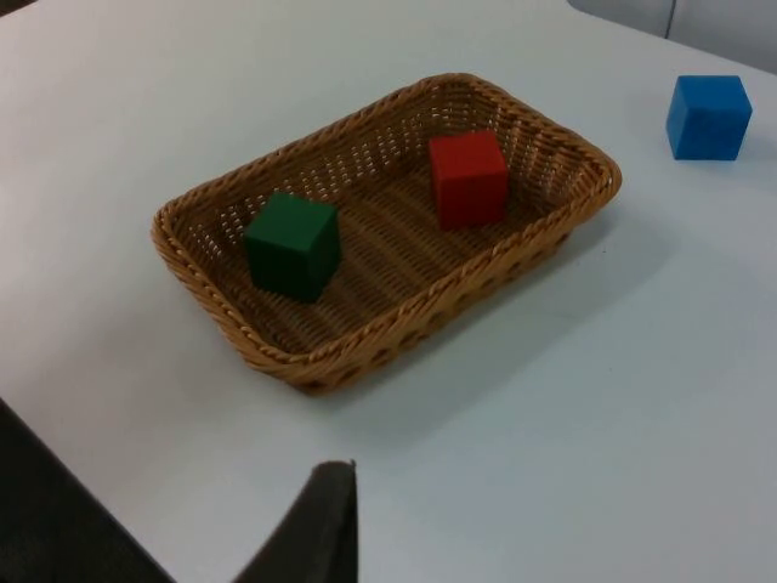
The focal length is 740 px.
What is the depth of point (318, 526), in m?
0.093
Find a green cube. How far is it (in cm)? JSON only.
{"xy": [293, 237], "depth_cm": 49.0}
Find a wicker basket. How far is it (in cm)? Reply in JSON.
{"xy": [408, 276], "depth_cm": 53.3}
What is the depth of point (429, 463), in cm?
43.8
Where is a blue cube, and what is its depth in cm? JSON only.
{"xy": [710, 109], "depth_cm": 58.1}
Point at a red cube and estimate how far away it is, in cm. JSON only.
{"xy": [468, 163], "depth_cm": 53.4}
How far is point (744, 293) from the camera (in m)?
0.517
